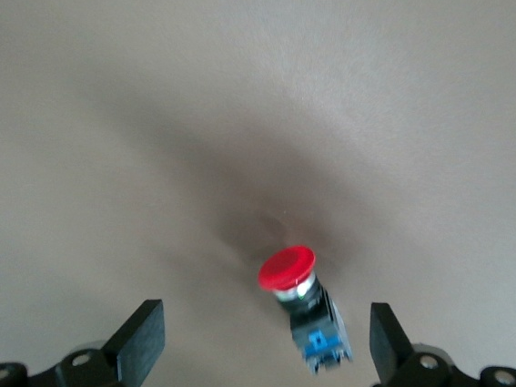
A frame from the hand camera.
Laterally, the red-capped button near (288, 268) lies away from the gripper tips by 0.8 cm to the right.
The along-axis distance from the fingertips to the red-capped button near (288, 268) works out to 5.3 cm.
